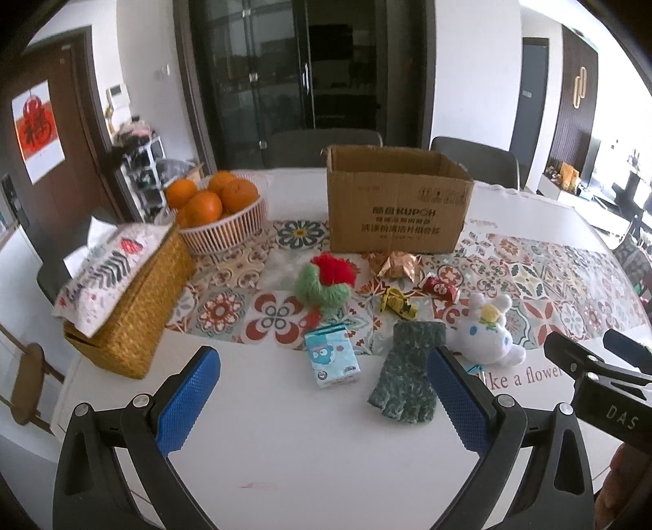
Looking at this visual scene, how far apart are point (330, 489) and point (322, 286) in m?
0.254

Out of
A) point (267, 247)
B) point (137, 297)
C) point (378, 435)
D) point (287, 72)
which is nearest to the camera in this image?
point (378, 435)

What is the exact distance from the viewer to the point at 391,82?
1233mm

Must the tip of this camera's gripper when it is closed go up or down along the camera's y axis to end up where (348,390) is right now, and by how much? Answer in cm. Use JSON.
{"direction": "down", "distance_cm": 10.1}

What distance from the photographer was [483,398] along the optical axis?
0.066 metres

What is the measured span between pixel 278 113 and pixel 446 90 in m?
1.071

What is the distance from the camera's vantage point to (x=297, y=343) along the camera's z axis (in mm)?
328

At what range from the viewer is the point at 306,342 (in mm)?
300

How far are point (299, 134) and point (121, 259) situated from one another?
25.10 inches

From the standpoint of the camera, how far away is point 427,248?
42.2 centimetres

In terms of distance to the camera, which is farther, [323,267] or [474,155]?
[474,155]

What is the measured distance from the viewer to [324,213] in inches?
21.40

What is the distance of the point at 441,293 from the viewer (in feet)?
1.171

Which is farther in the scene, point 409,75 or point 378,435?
point 409,75

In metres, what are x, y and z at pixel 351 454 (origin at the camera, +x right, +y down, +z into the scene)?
(0.031, 0.195, 0.224)

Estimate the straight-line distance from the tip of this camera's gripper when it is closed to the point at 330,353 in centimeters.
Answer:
16.4

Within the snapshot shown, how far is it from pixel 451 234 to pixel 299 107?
143.5cm

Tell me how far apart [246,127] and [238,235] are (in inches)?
56.61

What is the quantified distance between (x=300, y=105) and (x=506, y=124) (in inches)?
53.66

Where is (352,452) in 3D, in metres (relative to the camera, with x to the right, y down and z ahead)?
(0.032, 0.193, 0.226)

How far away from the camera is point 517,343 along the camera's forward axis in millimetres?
291

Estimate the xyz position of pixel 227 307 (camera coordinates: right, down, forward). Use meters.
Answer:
(-0.152, 0.047, 0.376)

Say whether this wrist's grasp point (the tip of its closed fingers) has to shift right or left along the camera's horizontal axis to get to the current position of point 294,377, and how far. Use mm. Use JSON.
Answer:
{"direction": "left", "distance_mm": 36}

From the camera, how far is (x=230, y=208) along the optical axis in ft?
1.412

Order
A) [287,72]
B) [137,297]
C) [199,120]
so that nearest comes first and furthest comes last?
[137,297] < [287,72] < [199,120]

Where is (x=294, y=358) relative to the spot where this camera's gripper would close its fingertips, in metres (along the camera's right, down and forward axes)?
(-0.037, 0.071, 0.182)
